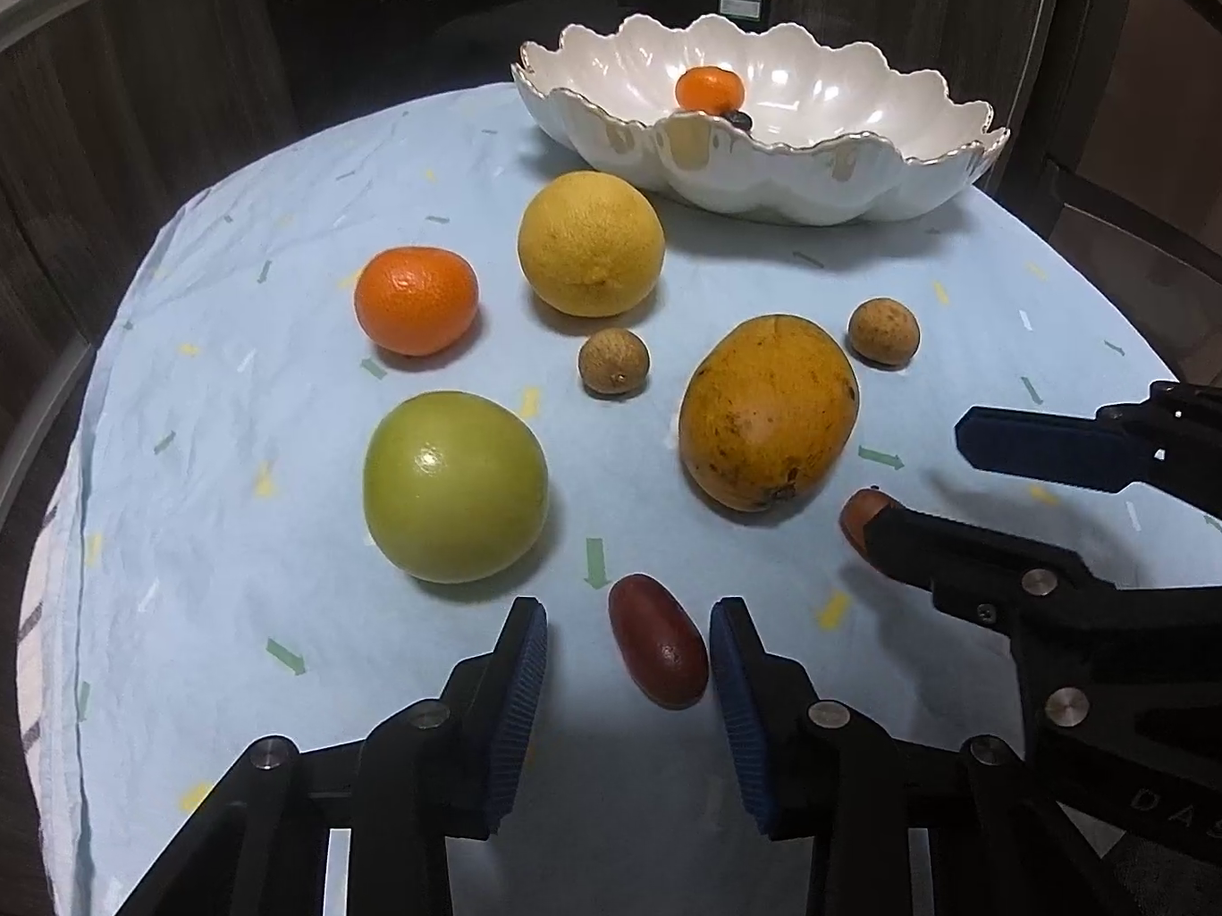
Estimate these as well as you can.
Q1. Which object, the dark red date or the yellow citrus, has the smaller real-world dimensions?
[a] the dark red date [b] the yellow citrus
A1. a

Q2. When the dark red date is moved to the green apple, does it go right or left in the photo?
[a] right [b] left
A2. b

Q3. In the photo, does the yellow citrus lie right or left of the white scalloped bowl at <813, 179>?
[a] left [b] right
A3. a

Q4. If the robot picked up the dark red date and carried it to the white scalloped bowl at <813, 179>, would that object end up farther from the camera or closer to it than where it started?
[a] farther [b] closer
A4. a

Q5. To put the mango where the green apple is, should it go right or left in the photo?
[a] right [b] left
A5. b

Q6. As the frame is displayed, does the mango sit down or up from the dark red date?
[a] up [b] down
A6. a

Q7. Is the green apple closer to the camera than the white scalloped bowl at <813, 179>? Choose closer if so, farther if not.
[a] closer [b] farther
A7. a

